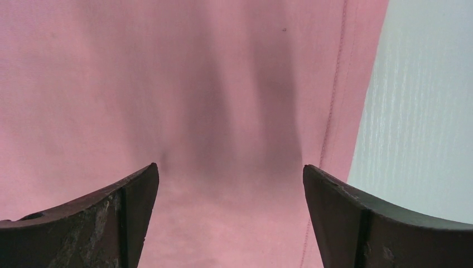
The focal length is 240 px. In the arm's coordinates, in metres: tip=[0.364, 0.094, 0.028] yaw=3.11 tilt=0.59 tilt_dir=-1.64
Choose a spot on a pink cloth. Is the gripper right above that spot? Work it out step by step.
Pink cloth: at (186, 85)
Spot straight below the gripper: (230, 162)
Error right in the image ≈ -0.026 m
Error up in the image ≈ 0.050 m
Image right, in the arm's axes = (cos(yaw), sin(yaw)) = (cos(3.11), sin(3.11)) = (-1.000, 0.032)
Image up, in the arm's axes = (-sin(yaw), cos(yaw)) = (-0.032, -1.000)
Move = error right * image right + error up * image up = -0.026 * (-1.000, 0.032) + 0.050 * (-0.032, -1.000) = (0.024, -0.051) m
Goal = tip + move = (0.364, 0.094) + (0.024, -0.051) = (0.388, 0.043) m
Length of the move = sqrt(0.024^2 + (-0.051)^2) = 0.056 m
Lined up (within 0.02 m)? 0.056 >= 0.02, so no
